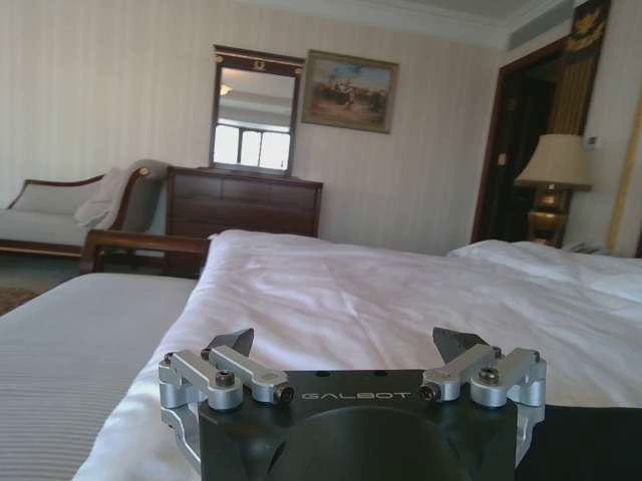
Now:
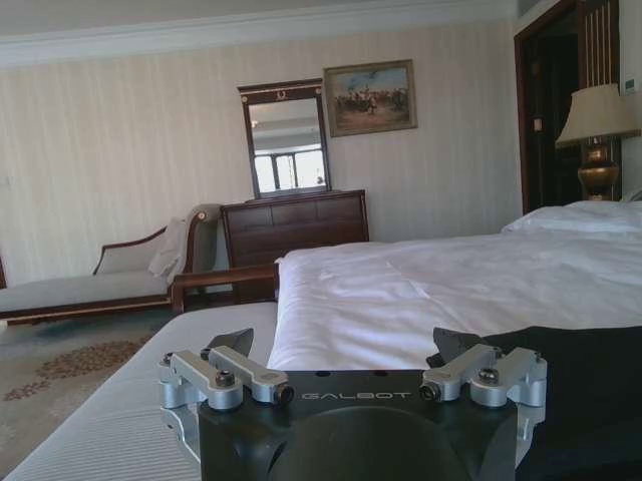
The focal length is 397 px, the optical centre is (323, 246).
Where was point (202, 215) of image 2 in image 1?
[144, 171]
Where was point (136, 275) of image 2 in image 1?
[57, 219]
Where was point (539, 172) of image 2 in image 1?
[493, 205]
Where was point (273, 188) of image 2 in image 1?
[230, 161]
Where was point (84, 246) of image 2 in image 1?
[4, 175]
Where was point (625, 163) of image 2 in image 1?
[572, 215]
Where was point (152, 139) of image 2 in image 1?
[108, 77]
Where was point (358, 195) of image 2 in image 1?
[315, 188]
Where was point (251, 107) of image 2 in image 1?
[224, 70]
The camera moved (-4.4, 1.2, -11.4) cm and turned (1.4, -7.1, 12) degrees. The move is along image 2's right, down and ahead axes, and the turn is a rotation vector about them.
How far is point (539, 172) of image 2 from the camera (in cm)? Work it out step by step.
Same point in image 1: (493, 205)
Lens distortion: small
Without the rotation = (493, 205) rotated by (-1.4, 7.1, -12) degrees = (541, 171)
Shift in x = 541 - 539 = 2 px, too small to triangulate
Estimated depth: about 358.2 cm
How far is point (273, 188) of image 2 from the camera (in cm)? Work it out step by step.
Same point in image 1: (230, 161)
Lens distortion: small
Without the rotation = (230, 161) rotated by (-1.4, 7.1, -12) degrees = (267, 188)
Shift in x = 267 - 273 = -6 px, too small to triangulate
Estimated depth: about 356.8 cm
